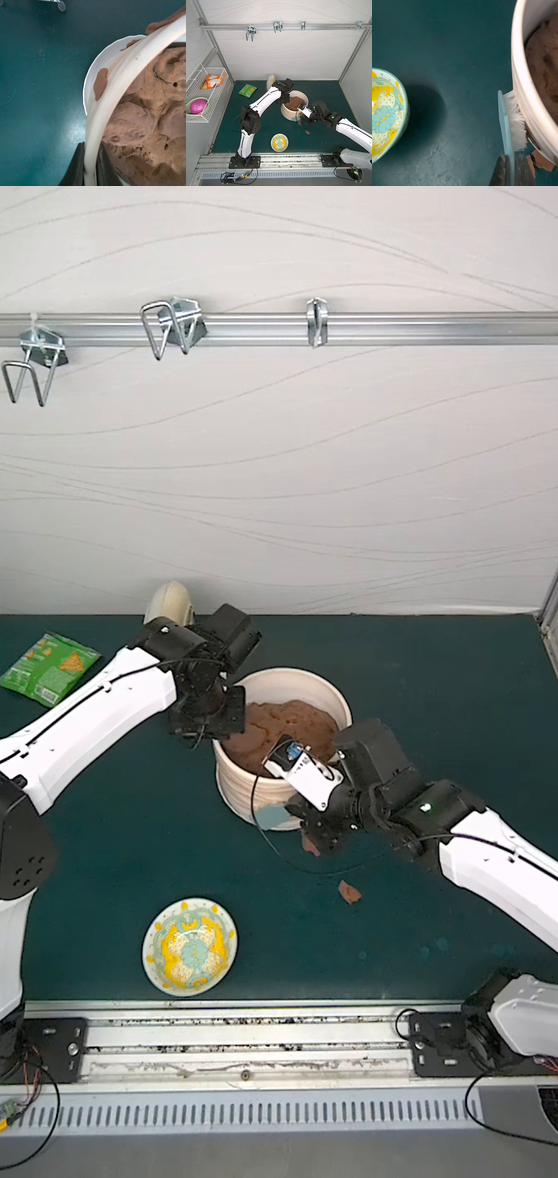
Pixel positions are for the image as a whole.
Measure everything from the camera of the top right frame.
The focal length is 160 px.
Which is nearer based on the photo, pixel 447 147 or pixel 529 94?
pixel 529 94

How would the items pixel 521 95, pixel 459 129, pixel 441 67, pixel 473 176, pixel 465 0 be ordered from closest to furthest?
pixel 521 95 → pixel 473 176 → pixel 459 129 → pixel 441 67 → pixel 465 0

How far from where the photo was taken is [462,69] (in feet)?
0.968

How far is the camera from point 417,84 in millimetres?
305

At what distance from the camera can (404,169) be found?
271mm

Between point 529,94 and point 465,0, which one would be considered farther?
point 465,0

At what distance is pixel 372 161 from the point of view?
222 millimetres

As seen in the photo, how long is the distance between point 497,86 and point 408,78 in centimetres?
15.5

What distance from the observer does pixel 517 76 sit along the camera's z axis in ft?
0.339

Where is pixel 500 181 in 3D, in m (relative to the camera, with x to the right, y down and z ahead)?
(0.017, 0.037, 0.075)

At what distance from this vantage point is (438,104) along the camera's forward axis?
0.941 feet

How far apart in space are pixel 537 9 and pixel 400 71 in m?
0.258

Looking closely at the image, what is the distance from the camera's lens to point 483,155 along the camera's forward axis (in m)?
0.249

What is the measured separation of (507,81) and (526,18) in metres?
0.156

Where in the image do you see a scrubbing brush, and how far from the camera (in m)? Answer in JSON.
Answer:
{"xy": [505, 119], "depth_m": 0.111}

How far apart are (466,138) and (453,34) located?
0.183 metres

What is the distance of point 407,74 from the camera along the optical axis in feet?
1.031

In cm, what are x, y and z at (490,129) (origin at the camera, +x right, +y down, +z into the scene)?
(4.2, 5.3, 25.6)
